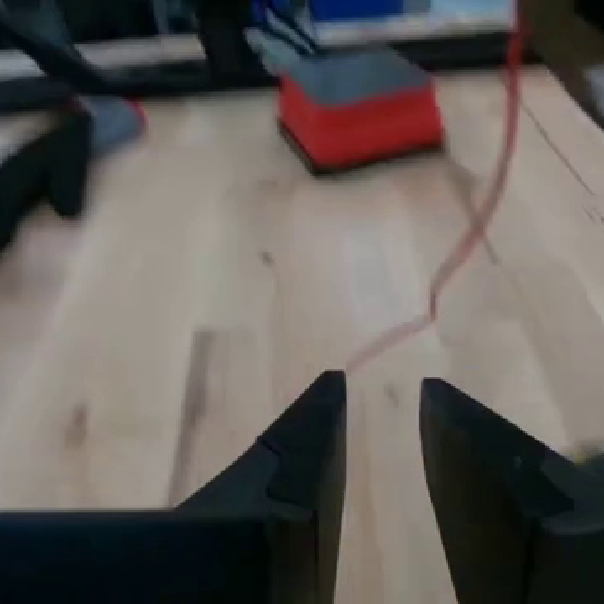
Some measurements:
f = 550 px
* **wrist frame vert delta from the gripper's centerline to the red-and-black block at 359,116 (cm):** up: 5
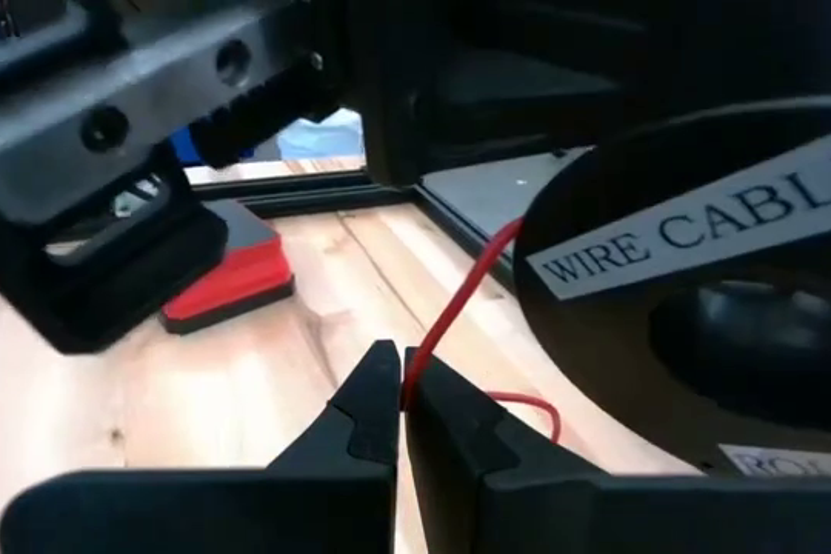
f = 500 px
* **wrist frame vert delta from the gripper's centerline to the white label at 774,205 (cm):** up: 5
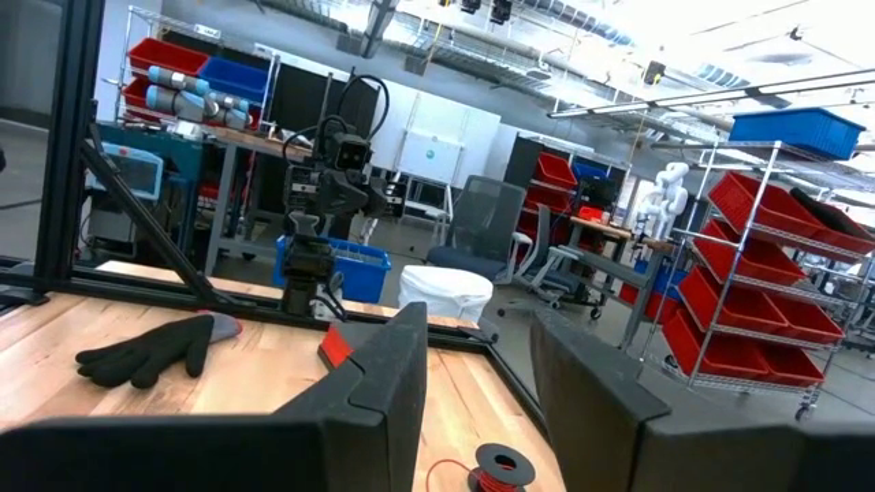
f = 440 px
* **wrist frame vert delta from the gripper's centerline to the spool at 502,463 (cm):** down: 34
